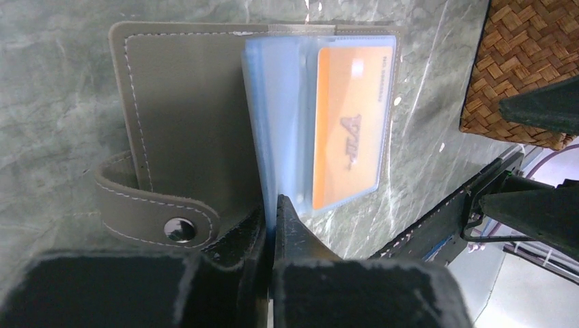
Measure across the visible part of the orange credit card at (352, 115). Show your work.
True size ≈ 8.7 cm
Edges: (348, 197), (356, 46)
Size in pixels = √((356 − 348)² + (197 − 46)²) = 151 px
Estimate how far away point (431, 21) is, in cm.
20.4
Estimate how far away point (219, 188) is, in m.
0.131
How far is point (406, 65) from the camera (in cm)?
20.2
